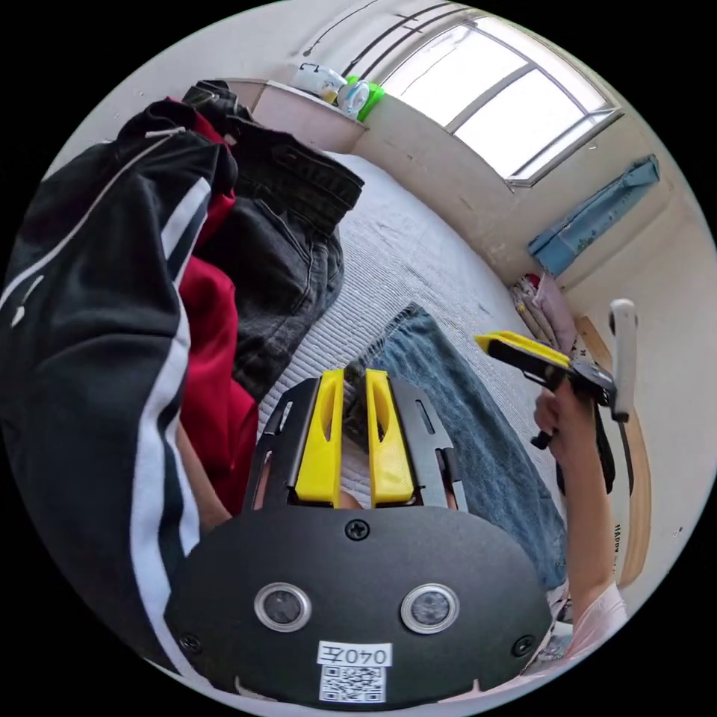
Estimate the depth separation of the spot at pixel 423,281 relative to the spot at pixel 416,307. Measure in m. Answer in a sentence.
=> The depth gap between the spot at pixel 416,307 and the farther spot at pixel 423,281 is 0.107 meters.
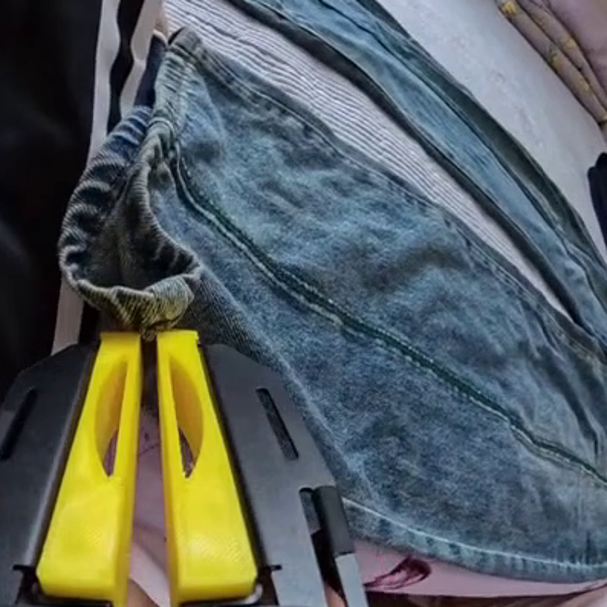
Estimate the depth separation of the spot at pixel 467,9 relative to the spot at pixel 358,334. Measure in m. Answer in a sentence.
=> The depth gap between the spot at pixel 358,334 and the farther spot at pixel 467,9 is 0.761 meters.
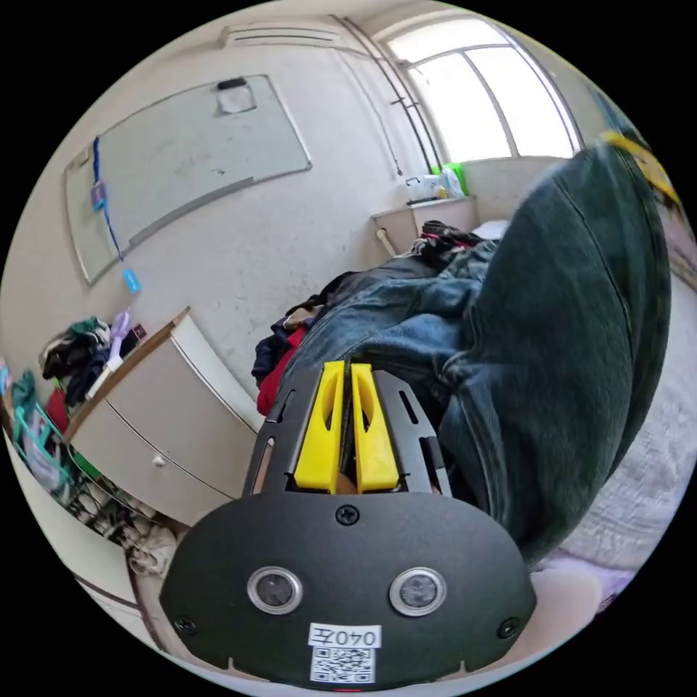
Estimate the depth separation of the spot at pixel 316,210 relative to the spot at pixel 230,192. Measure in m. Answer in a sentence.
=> The depth gap between the spot at pixel 230,192 and the farther spot at pixel 316,210 is 0.301 meters.
